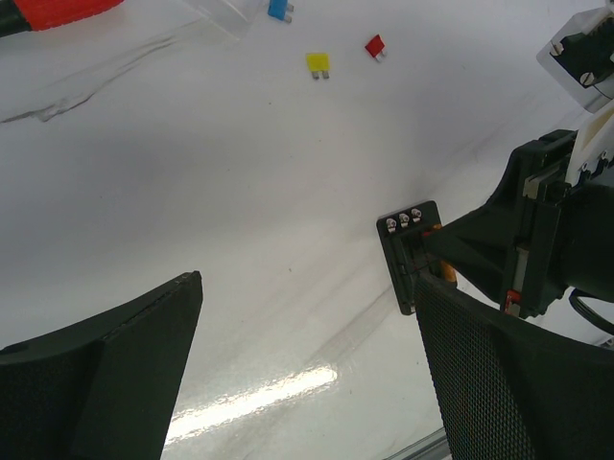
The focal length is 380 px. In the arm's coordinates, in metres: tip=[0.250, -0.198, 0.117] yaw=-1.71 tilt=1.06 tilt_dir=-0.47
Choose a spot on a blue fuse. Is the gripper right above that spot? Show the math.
Blue fuse: pixel (282, 14)
Spot straight below the gripper: (213, 272)
Error right in the picture ≈ 0.047 m
Error up in the picture ≈ 0.191 m
Picture right, in the arm's axes = (cos(yaw), sin(yaw)) = (cos(-1.71), sin(-1.71)) = (-0.139, -0.990)
Picture up, in the arm's axes = (-sin(yaw), cos(yaw)) = (0.990, -0.139)
Move = error right · picture right + error up · picture up = 0.047 · (-0.139, -0.990) + 0.191 · (0.990, -0.139) = (0.183, -0.073) m
Target = tip + move = (0.250, -0.198) + (0.183, -0.073) = (0.433, -0.271) m
Length of the move = √(0.183² + (-0.073)²) = 0.197 m
Lined up (within 0.02 m)? 0.197 ≥ 0.02, so no
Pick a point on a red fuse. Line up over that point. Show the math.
Red fuse: pixel (376, 48)
Spot straight below the gripper: (213, 272)
Error right in the picture ≈ 0.137 m
Error up in the picture ≈ 0.191 m
Picture right, in the arm's axes = (cos(yaw), sin(yaw)) = (cos(-1.71), sin(-1.71)) = (-0.139, -0.990)
Picture up, in the arm's axes = (-sin(yaw), cos(yaw)) = (0.990, -0.139)
Move = error right · picture right + error up · picture up = 0.137 · (-0.139, -0.990) + 0.191 · (0.990, -0.139) = (0.170, -0.162) m
Target = tip + move = (0.250, -0.198) + (0.170, -0.162) = (0.420, -0.360) m
Length of the move = √(0.170² + (-0.162)²) = 0.235 m
Lined up to begin with (within 0.02 m)? 0.235 ≥ 0.02, so no
